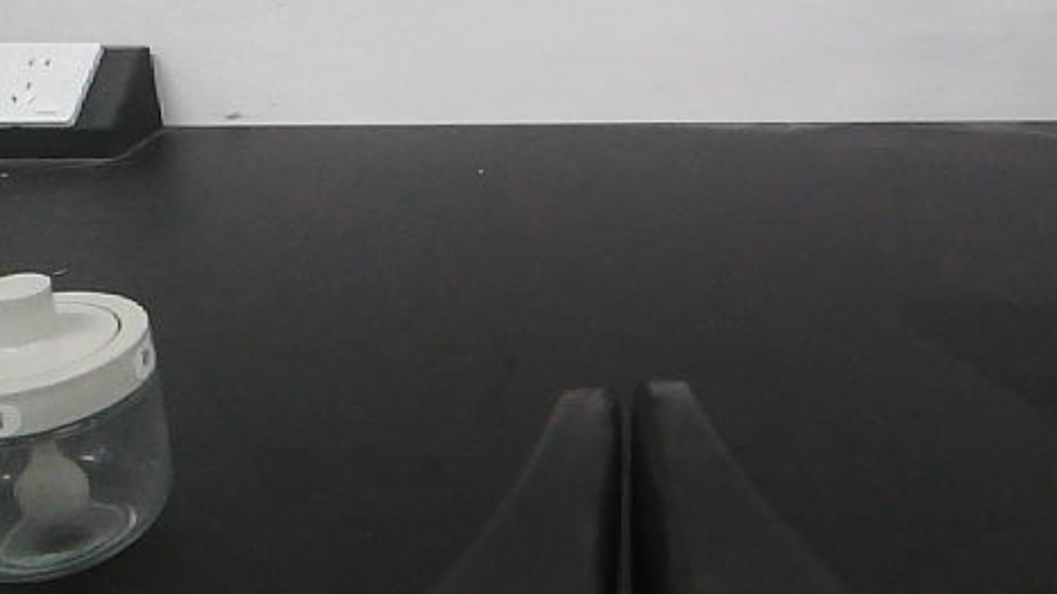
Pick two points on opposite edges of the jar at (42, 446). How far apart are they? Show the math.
Real span ≈ 10.5 cm
Opposite edges: (5, 278), (70, 573)
Apparent span = √((70 - 5)² + (573 - 278)²) = 302 px
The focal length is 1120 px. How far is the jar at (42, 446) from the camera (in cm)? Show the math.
Distance from the camera = focal length · real span / apparent span = 1120 · 10.5 / 302 = 38.9 cm
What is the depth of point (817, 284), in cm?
63.0
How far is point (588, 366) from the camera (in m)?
0.542
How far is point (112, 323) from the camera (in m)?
0.412
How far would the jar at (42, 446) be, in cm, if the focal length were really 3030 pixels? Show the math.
Distance from the camera = focal length · real span / apparent span = 3030 · 10.5 / 302 = 105.3 cm
